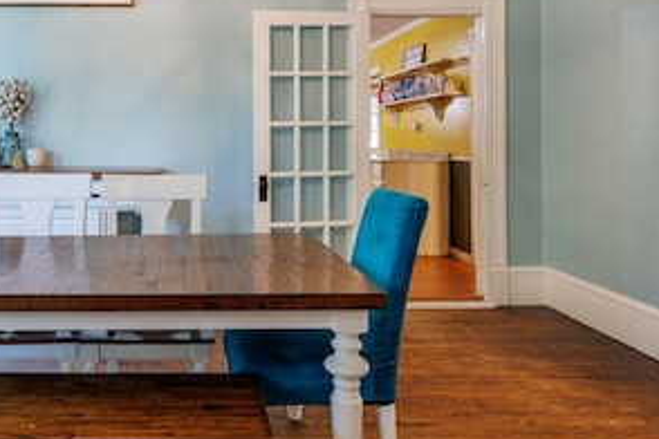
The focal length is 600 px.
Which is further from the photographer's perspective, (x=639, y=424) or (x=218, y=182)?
(x=218, y=182)

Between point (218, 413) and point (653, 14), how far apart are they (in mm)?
3051

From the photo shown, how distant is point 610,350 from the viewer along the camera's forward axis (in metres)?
3.60

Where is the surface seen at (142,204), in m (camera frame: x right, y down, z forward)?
(-0.77, -0.06, 2.37)

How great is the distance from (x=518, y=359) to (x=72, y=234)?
7.50ft

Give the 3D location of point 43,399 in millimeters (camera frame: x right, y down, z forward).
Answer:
(-712, 450, 1428)

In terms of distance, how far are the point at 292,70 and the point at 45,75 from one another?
160 cm

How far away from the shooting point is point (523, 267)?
14.3ft

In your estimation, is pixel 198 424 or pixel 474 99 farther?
pixel 474 99

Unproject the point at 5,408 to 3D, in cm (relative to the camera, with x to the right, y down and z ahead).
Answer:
(-77, 46, 136)

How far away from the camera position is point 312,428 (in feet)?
8.04

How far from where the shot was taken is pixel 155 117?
12.2 feet

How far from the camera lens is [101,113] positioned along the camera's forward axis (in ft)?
11.9

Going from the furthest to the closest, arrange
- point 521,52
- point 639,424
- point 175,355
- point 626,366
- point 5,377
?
point 521,52
point 626,366
point 639,424
point 175,355
point 5,377

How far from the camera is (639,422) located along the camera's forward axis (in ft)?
9.10

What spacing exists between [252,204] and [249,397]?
7.96 feet

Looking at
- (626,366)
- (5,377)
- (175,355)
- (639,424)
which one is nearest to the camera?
(5,377)

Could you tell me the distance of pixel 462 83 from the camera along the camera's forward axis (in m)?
6.44

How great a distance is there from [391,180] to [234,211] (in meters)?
2.79

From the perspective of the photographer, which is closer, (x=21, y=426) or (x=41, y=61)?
(x=21, y=426)

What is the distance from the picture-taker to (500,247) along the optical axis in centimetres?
429

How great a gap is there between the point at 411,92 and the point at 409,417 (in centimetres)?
538

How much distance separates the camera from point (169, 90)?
3.71m
